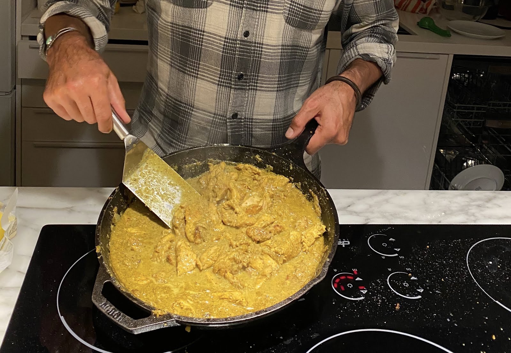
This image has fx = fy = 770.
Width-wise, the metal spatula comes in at 6.5 centimeters.
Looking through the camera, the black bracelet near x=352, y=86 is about 123.5 centimeters away.
